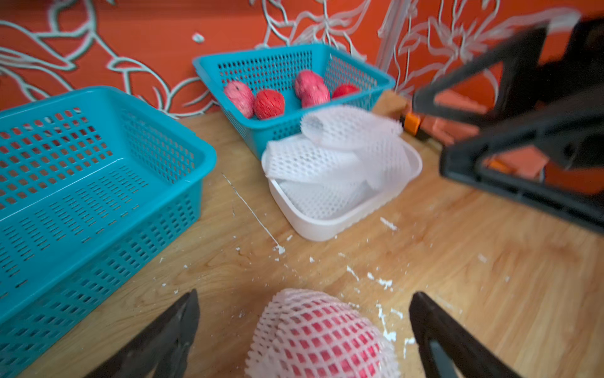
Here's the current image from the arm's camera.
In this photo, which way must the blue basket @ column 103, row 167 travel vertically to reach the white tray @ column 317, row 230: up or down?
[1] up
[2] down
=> 2
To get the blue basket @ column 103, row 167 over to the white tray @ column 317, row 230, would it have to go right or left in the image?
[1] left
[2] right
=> 2
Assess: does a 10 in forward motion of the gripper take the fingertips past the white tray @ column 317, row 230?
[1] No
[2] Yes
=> 2
